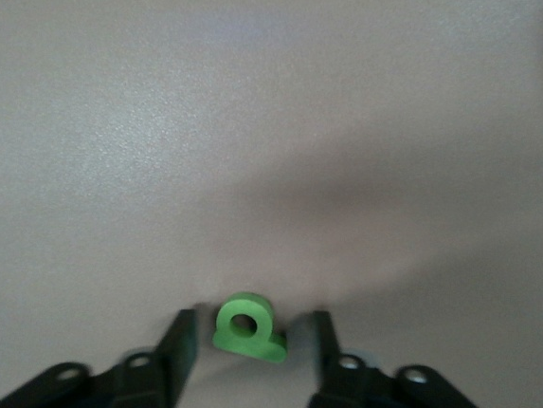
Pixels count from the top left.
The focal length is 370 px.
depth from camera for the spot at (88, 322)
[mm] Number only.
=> 168
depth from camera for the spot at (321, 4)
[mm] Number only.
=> 146
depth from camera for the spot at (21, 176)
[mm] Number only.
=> 161
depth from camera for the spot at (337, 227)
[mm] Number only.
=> 157
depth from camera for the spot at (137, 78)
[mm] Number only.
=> 153
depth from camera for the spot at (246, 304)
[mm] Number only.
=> 155
